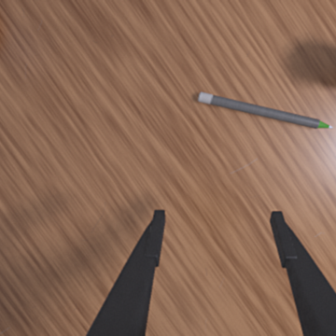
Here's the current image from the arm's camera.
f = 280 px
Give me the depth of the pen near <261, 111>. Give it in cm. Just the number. 21.6
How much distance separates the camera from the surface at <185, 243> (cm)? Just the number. 24.1
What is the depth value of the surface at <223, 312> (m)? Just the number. 0.240
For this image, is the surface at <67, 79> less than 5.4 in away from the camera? no
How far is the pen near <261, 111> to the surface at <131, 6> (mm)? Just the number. 137
